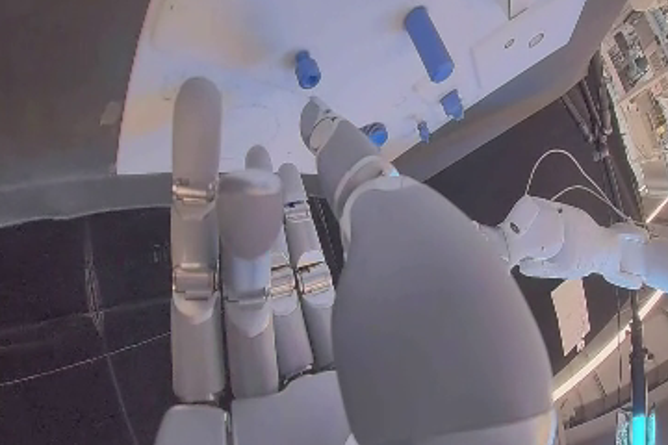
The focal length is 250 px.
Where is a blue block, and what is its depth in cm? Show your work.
Position in the image: (438, 63)
Edge pixels: (412, 11), (446, 79)
Size in pixels = √((446 - 412)² + (79 - 11)²) = 76 px
Physical size ≈ 4.3 cm
Distance from the camera = focal length · physical size / size in pixels = 250 · 4.3 / 76 = 14.1 cm
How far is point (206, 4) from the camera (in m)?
0.09
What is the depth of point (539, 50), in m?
0.26
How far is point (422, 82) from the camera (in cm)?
24.1
